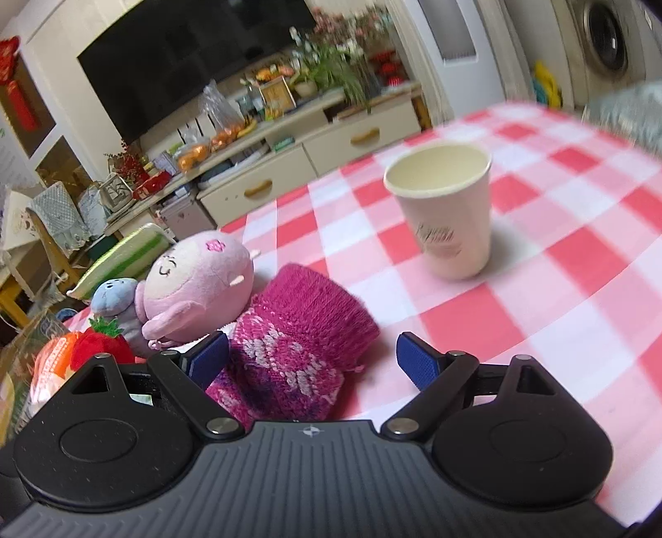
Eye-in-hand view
**Distance of point [288, 85] from the lens?**
132.5 centimeters

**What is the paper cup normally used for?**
It is used for holding a drink.

**How far does point [379, 80] lie from the point of view of this shot?**
132.4 centimeters

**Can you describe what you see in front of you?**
A checked table holds a paper cup, a pink knitted item and some plush toys, with a TV, a long cabinet and a washing machine in the room behind.

**Judge whether the red-and-white checked tablecloth located at [538, 269] lies more than 40 centimeters away from the camera.**
No

**Could you figure out which of point [552, 299] and point [286, 90] is farther away?**
Point [286, 90]

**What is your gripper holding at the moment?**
Nothing; its jaws are open.

